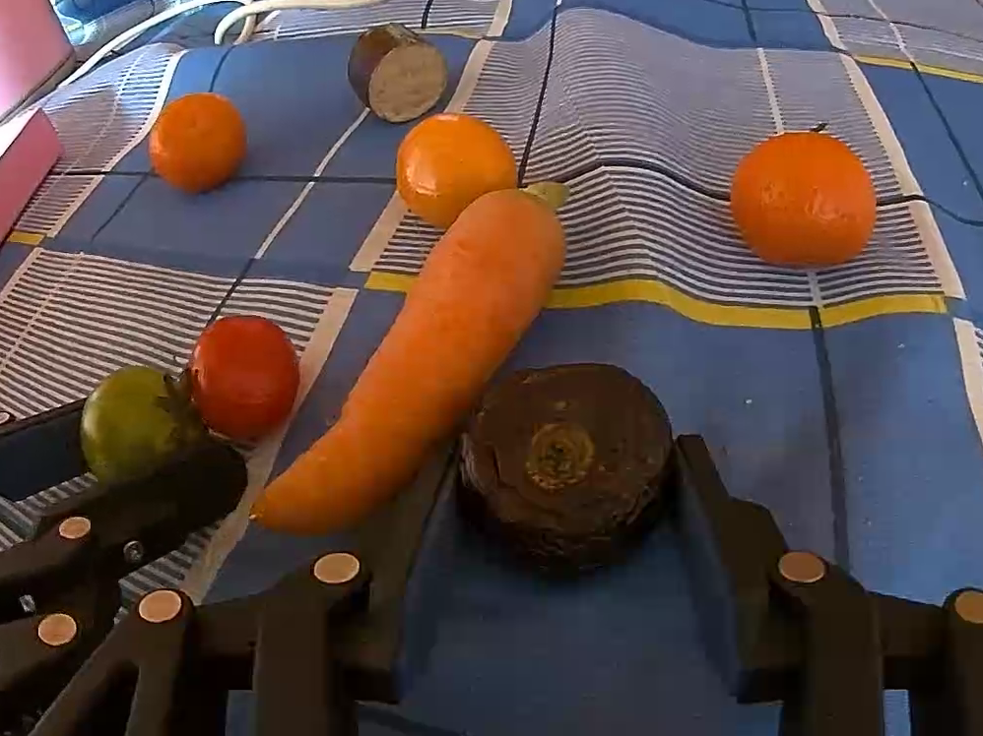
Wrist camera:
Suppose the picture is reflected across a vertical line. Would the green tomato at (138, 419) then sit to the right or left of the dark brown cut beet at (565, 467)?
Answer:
right
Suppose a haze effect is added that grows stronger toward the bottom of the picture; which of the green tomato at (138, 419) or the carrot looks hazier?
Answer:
the green tomato
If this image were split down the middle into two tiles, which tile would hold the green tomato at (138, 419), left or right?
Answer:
left
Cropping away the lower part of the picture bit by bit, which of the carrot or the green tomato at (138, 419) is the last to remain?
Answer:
the carrot
